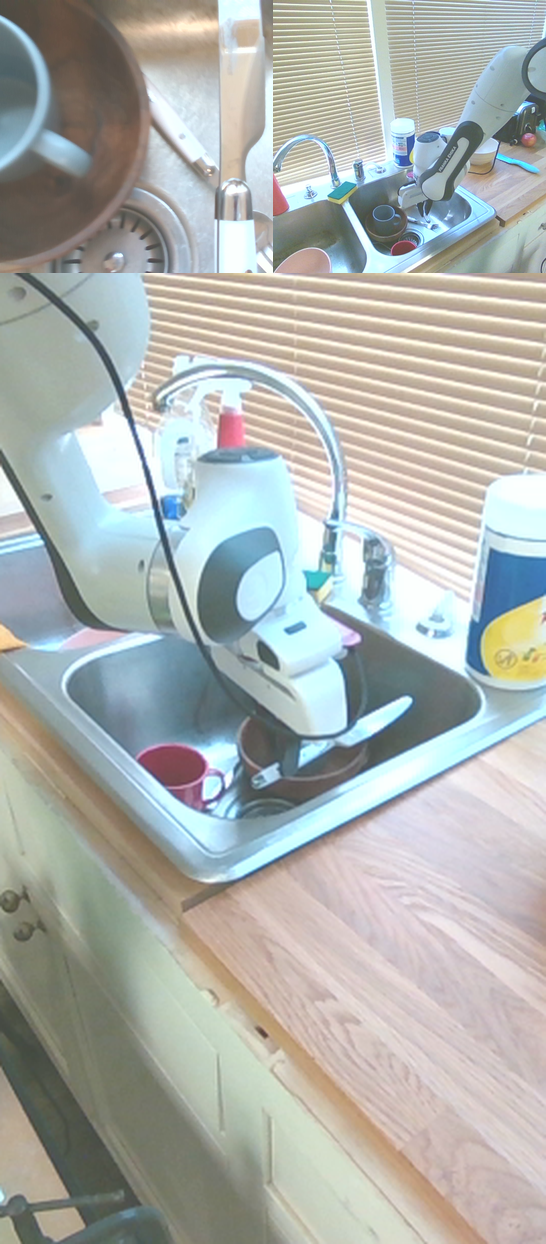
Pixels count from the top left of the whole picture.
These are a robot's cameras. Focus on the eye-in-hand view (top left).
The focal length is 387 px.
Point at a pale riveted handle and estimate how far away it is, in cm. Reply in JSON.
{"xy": [176, 132], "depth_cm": 27.4}
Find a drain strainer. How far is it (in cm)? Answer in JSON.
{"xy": [115, 261], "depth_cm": 27.5}
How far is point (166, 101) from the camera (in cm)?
27.9
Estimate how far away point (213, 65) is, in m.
0.292
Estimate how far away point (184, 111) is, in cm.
28.6
